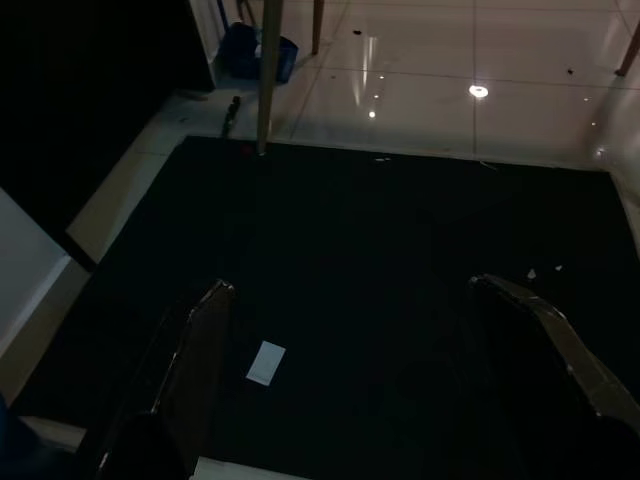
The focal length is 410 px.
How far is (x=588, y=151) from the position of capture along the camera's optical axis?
1199 millimetres

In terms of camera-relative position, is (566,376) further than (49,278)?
No

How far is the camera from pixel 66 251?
952mm

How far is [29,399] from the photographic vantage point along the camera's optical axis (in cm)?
86.0

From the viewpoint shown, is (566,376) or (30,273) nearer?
(566,376)

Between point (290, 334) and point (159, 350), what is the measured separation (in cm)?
85.8

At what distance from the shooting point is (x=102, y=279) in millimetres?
1022

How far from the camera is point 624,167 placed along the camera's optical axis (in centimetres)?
115.1

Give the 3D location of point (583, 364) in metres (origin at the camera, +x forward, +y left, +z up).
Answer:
(0.070, -0.044, -0.021)

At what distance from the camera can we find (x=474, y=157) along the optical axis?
3.968ft

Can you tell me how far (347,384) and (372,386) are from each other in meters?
0.05

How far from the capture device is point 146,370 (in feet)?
0.23

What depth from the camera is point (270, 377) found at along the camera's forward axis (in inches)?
33.90

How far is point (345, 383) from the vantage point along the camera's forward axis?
0.84 meters

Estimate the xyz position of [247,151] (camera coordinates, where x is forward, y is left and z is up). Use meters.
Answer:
(1.284, 0.239, 0.274)

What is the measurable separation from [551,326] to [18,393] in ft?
3.59

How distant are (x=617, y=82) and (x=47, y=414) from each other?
187.1cm

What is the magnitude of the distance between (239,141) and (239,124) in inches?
3.37

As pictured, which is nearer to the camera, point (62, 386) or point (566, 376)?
point (566, 376)

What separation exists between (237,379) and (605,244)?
914 mm

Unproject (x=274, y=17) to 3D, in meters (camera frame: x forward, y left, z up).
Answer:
(0.974, 0.118, 0.527)
